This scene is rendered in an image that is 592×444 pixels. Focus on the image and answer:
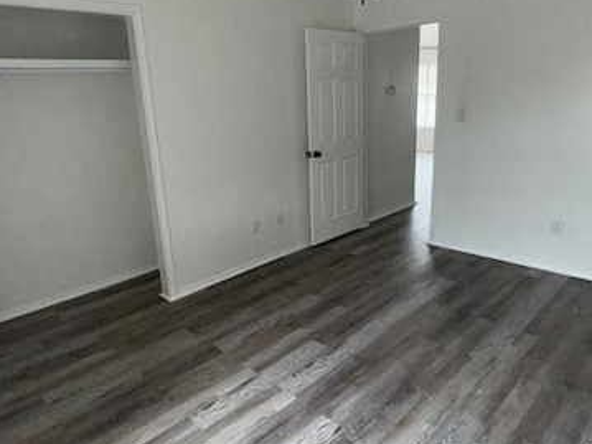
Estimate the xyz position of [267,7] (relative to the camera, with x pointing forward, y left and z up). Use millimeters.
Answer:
(3652, 252, 1843)

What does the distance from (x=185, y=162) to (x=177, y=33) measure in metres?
0.94

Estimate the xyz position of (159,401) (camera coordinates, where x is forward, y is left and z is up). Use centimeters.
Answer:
(228, 74, -95)

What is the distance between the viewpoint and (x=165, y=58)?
3041 mm

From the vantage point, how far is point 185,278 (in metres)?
3.47

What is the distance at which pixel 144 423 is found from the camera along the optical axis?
2139mm

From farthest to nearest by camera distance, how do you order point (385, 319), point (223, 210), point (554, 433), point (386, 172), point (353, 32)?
1. point (386, 172)
2. point (353, 32)
3. point (223, 210)
4. point (385, 319)
5. point (554, 433)

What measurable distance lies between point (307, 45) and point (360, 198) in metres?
1.76

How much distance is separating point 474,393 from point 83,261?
3.05 m

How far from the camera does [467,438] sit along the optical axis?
201 cm

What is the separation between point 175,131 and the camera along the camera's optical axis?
10.4 feet

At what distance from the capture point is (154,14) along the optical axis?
2937mm

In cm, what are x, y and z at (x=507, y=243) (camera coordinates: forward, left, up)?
(391, -185, -18)

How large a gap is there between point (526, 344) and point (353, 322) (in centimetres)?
105

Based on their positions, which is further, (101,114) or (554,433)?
(101,114)

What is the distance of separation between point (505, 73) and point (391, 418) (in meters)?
2.89

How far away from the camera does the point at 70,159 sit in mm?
3339

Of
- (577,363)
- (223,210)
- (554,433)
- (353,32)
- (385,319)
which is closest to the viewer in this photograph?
(554,433)

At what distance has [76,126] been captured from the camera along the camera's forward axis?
332 centimetres

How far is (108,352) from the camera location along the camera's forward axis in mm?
2723

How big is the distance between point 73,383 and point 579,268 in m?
3.76

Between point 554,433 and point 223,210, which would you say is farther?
point 223,210

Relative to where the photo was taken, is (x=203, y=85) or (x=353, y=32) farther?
(x=353, y=32)
